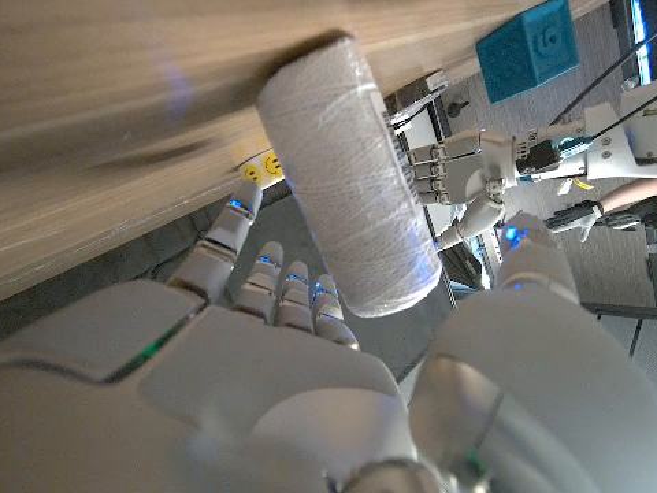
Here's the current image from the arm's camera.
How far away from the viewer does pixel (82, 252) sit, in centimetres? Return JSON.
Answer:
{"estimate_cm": 42.5}
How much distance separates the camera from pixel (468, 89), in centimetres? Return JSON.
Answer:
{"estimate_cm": 177.1}
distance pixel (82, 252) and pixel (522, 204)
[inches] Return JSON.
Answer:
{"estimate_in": 82.5}
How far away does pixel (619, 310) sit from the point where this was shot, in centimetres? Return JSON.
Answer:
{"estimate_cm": 161.6}
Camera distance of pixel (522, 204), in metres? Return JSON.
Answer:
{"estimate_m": 1.817}
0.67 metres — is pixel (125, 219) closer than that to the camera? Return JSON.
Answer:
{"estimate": true}
